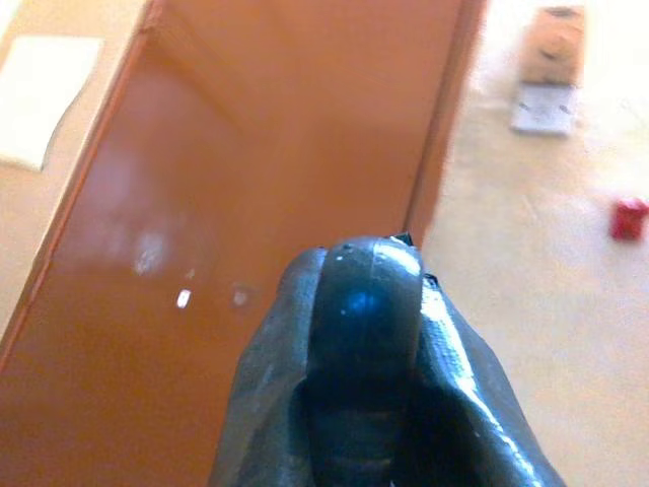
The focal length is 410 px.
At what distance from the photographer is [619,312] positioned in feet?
1.929

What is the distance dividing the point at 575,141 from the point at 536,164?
72 mm

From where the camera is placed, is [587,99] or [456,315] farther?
[587,99]

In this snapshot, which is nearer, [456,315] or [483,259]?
[456,315]

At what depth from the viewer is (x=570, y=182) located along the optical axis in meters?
0.666

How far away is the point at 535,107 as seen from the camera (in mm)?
731

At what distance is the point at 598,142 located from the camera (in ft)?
2.212

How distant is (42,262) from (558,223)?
103.9 cm

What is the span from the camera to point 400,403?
0.060m

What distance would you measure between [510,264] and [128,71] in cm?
94.6

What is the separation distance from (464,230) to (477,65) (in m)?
0.347

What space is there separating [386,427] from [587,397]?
2.124 feet

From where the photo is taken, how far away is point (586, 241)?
0.630m

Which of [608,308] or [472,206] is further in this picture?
[472,206]

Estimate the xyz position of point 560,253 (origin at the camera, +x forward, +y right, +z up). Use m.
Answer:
(0.636, 0.362, -0.024)

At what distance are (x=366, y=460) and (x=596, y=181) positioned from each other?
0.740 metres

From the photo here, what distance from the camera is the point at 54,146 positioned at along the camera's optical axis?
0.961 m

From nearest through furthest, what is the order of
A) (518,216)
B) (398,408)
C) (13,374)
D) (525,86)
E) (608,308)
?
(398,408)
(608,308)
(518,216)
(525,86)
(13,374)

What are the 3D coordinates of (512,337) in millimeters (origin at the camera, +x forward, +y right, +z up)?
(619, 281, -150)

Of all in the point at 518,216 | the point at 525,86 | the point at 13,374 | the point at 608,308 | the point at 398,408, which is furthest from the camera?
the point at 13,374

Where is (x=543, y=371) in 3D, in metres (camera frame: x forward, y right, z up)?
(0.593, 0.313, -0.194)

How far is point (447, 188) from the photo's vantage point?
0.732 meters

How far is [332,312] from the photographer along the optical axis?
0.201 feet
